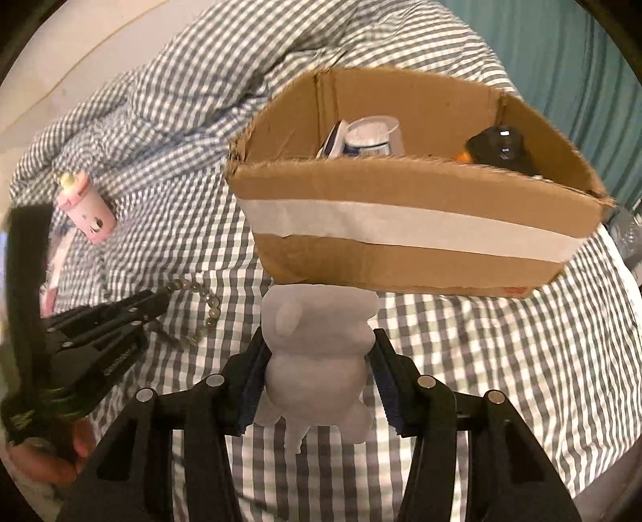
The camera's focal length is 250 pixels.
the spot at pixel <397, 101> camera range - 250 millimeters
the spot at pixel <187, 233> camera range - 311 millimeters
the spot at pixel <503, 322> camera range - 195 millimeters
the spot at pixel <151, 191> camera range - 393 millimeters
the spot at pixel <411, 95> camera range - 239 millimeters
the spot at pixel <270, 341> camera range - 98 millimeters
